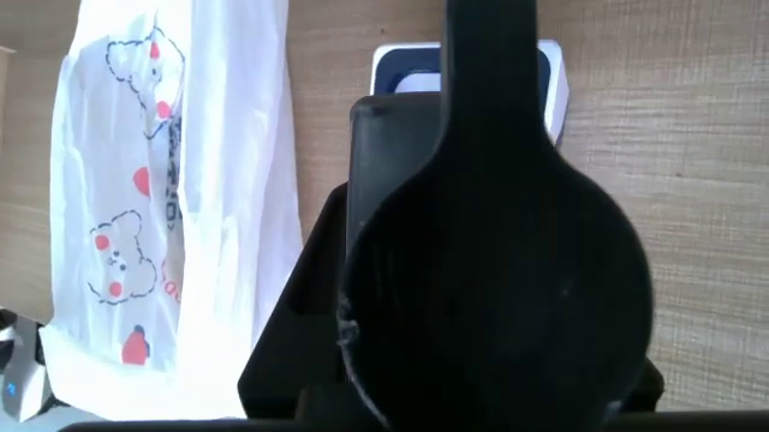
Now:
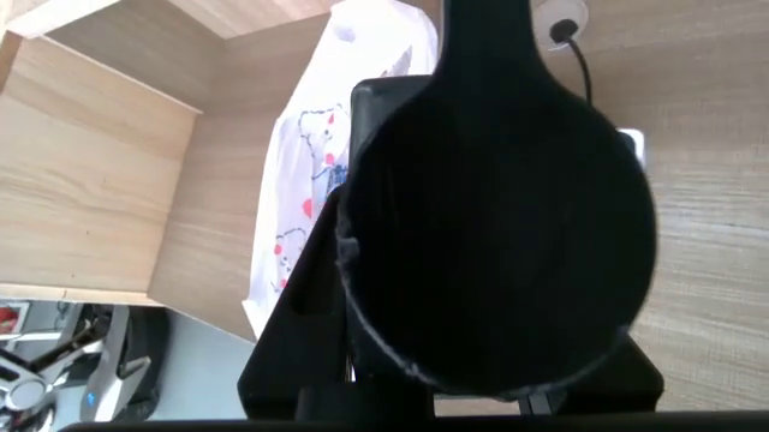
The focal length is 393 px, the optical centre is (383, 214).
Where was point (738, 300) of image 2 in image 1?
[683, 279]
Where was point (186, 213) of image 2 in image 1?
[20, 189]
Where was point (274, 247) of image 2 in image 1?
[95, 240]
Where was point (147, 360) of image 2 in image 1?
hidden
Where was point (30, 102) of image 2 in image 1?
out of view
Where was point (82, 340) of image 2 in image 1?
out of view
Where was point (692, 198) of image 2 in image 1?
[630, 140]
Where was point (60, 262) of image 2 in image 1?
out of view
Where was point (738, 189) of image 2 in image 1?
[689, 123]
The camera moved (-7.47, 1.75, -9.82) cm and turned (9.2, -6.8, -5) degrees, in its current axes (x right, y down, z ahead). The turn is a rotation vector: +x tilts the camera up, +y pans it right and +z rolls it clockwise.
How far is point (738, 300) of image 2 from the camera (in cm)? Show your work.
Same point in image 1: (683, 279)
Lens distortion: small
Corrected for the turn = (683, 279) rotated by (-9.2, 6.8, 5) degrees = (772, 390)
Disparity in y = 390 − 300 = 90 px
Pixels from centre = 390 − 214 = 176 px
Depth = (focal length × move down − pixels from centre × move ahead) ÷ disparity = (393 × 1.75 − 176 × (-9.82)) ÷ 90 = (687.75 − (-1728.32)) ÷ 90 = 2416.07 ÷ 90 = 26.8 cm
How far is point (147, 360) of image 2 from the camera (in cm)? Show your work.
Same point in image 1: hidden, so can't triangulate
Depth by eye ≈ 174.6 cm
